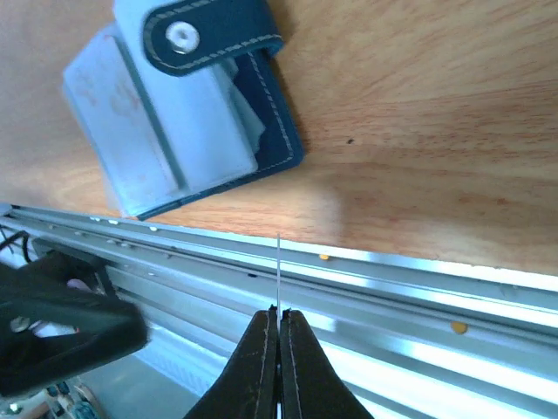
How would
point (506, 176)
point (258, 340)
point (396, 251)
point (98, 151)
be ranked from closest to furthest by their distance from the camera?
point (258, 340) → point (506, 176) → point (396, 251) → point (98, 151)

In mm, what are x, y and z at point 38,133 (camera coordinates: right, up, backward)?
(-220, 68, -314)

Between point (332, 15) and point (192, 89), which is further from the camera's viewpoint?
point (192, 89)

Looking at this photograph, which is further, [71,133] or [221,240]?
[71,133]

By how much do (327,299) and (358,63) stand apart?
114 millimetres

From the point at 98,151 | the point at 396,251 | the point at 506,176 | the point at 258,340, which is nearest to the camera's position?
the point at 258,340

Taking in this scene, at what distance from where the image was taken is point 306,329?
0.078m

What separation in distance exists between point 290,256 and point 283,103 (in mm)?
95

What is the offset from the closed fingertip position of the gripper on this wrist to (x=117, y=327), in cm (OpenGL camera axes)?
(-5.3, -0.6, -1.6)

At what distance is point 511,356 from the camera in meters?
0.120

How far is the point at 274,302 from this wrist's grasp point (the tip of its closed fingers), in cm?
9.6

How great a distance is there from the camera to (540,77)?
8.5cm

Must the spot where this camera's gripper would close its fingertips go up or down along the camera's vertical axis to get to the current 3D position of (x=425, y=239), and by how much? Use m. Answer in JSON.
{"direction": "up", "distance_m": 0.022}

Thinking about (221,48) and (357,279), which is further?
(357,279)

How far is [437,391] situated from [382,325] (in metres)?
0.033

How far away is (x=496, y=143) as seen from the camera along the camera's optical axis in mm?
96

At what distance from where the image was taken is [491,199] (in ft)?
0.337

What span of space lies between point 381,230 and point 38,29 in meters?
0.268

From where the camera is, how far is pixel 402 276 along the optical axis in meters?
0.154

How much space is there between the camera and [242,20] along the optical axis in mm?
110

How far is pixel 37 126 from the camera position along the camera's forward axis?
1.015 feet

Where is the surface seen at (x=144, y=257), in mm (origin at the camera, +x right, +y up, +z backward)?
(-109, -41, -282)

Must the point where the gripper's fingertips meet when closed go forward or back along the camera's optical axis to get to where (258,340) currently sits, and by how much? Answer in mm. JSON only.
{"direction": "back", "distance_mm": 22}

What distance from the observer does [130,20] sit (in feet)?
0.508

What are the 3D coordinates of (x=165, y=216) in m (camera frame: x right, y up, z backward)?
(-0.074, -0.007, -0.229)

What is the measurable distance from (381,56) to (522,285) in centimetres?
9.6

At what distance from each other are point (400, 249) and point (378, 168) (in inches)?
1.26
